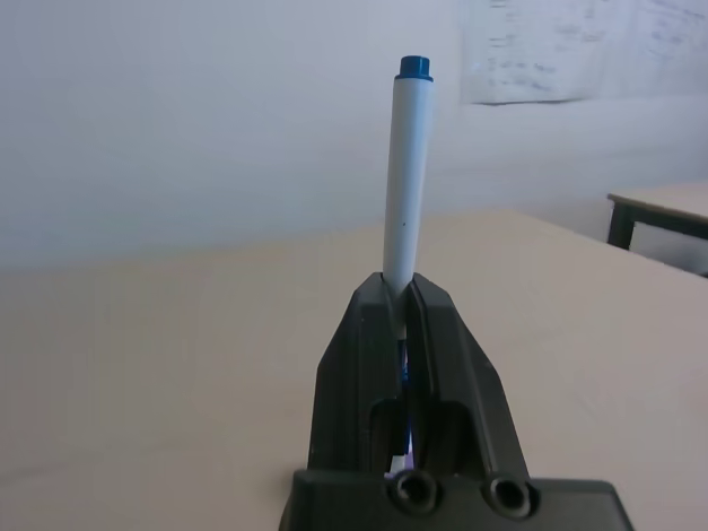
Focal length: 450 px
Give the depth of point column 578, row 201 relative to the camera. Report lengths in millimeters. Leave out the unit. 1288
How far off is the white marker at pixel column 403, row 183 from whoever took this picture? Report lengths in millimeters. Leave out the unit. 117
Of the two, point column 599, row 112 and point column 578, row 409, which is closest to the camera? point column 578, row 409
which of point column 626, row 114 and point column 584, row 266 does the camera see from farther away point column 626, row 114
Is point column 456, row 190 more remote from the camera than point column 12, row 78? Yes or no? Yes
